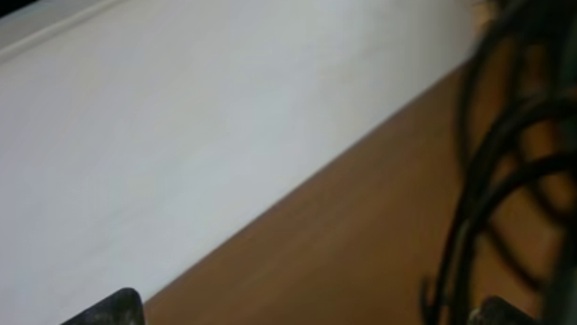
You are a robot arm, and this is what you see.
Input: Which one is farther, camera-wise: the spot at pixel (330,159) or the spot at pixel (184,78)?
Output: spot at pixel (330,159)
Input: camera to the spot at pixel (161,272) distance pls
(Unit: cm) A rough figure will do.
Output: 64
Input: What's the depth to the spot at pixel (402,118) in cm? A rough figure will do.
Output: 77
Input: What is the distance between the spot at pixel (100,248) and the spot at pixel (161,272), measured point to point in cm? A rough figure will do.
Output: 10
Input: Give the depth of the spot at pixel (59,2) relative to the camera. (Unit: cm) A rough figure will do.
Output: 49
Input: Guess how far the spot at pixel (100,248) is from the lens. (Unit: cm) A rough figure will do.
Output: 58
